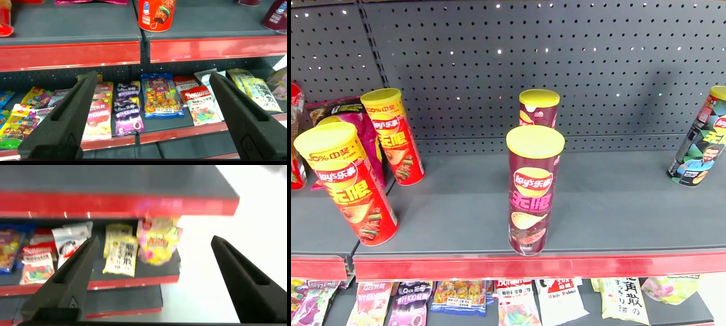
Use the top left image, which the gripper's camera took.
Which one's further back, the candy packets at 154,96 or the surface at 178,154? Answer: The surface at 178,154
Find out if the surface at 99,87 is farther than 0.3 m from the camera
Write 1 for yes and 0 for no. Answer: 1
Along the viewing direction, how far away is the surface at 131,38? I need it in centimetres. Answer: 24.5 cm
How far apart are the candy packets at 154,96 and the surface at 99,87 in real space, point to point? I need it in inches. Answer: 10.2 in
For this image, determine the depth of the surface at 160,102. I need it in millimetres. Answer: 618 mm
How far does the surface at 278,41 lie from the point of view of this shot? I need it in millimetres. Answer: 278 mm
